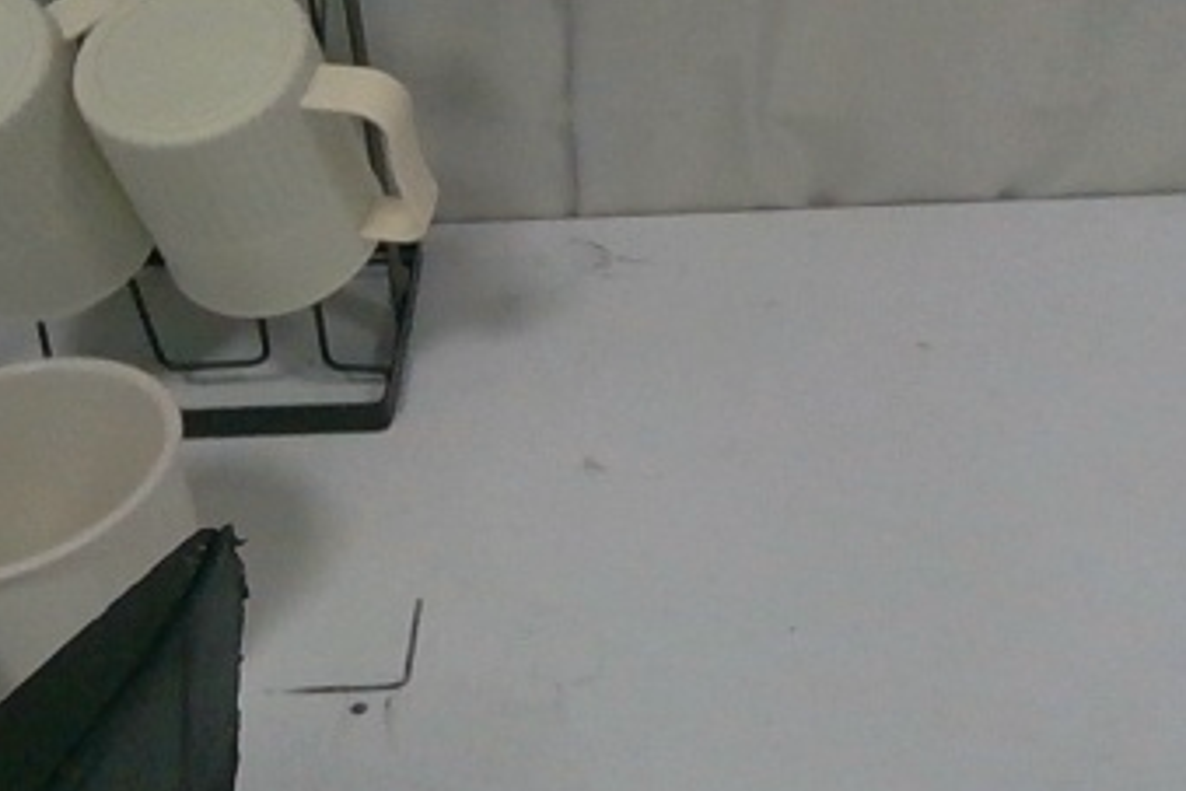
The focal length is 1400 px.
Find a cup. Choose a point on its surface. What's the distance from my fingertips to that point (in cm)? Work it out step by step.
Where the fingertips would meet: pixel (751, 536), depth ≈ 10.0 cm
Cup: pixel (215, 110), depth ≈ 42.2 cm
Forward = object depth - fingertip depth = 42.2 - 10.0 = 32.2 cm
Right of the fingertips ≈ -13.7 cm
Down from the fingertips ≈ -5.7 cm
Distance = √(forward² + right² + down²) = √(32.2² + (-13.7)² + (-5.7)²) = 35.5 cm
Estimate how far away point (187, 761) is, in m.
0.09
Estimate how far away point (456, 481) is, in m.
0.50
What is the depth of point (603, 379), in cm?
54.8
